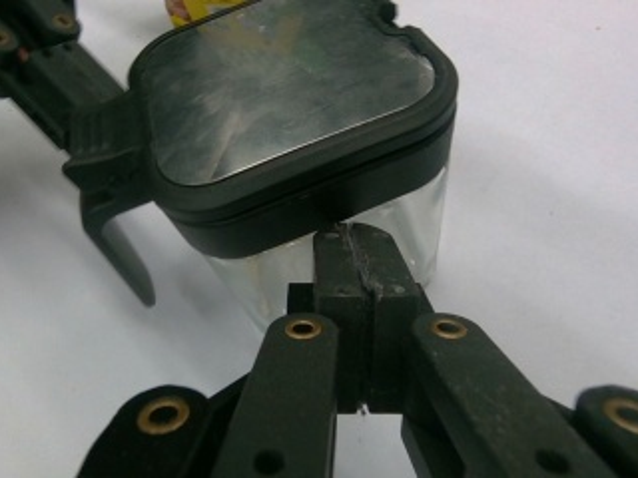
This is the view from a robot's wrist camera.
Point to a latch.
(x=106, y=188)

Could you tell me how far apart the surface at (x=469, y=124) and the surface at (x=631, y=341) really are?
The estimated distance from the surface at (x=631, y=341) to the surface at (x=469, y=124) is 11.2cm.

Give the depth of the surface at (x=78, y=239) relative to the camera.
The surface at (x=78, y=239) sits 20.7cm from the camera.

